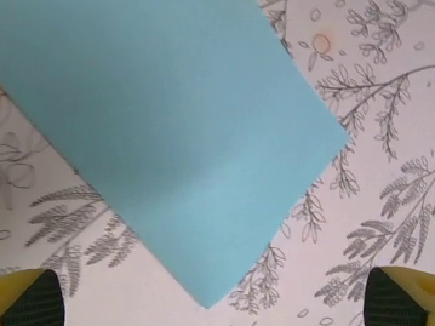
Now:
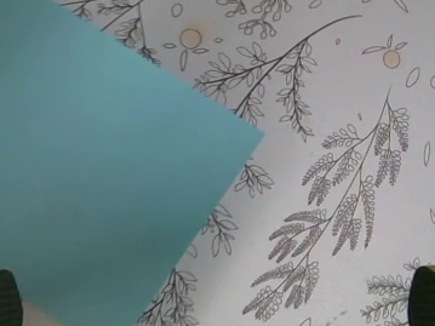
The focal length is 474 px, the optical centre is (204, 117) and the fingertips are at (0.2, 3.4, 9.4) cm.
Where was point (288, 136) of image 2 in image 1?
[378, 153]
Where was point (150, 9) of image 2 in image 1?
[295, 6]
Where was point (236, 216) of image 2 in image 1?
[326, 210]
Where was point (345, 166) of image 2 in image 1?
[414, 191]
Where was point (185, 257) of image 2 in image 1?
[279, 236]
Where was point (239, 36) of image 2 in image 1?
[358, 55]
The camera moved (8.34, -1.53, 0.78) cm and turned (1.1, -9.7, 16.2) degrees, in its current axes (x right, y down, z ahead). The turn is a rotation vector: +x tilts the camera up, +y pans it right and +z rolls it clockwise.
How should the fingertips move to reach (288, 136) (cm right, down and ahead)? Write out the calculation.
Same point in image 1: (378, 153)
Lens distortion: small
With the camera's turn undone = (378, 153) rotated by (-1.1, 9.7, -16.2) degrees = (480, 99)
Disparity in x = 480 - 288 = 192 px
Pixels from centre = 480 - 204 = 276 px
Depth = (focal length × move right - pixels from centre × move ahead) / disparity = (474 × 8.34 - 276 × 0.78) / 192 = (3953.16 - 215.28) / 192 = 3737.88 / 192 = 19.5 cm
Right of the camera = (x - centre x) × depth / focal length = (288 - 204) × 19.5 / 474 = 3.5 cm
Down from the camera = (y - centre y) × depth / focal length = (136 - 117) × 19.5 / 474 = 0.8 cm
From the fingertips = (right, down, depth) - fingertips = (3.5, 0.8, 19.5) - (0.2, 3.4, 9.4) = (3.3, -2.6, 10.1) cm
Would the fingertips close on that exact spot? no
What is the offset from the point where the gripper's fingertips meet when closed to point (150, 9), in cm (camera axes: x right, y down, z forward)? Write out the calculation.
Same point in image 1: (295, 6)
Lens distortion: small
With the camera's turn undone = (295, 6) rotated by (-1.1, 9.7, -16.2) degrees = (345, -22)
Disparity in x = 345 - 150 = 195 px
Pixels from centre = 345 - 204 = 141 px
Depth = (focal length × move right - pixels from centre × move ahead) / disparity = (474 × 8.34 - 141 × 0.78) / 195 = (3953.16 - 109.98) / 195 = 3843.18 / 195 = 19.7 cm
Right of the camera = (x - centre x) × depth / focal length = (150 - 204) × 19.7 / 474 = -2.2 cm
Down from the camera = (y - centre y) × depth / focal length = (9 - 117) × 19.7 / 474 = -4.5 cm
From the fingertips = (right, down, depth) - fingertips = (-2.2, -4.5, 19.7) - (0.2, 3.4, 9.4) = (-2.4, -7.9, 10.3) cm
Would the fingertips close on that exact spot? no
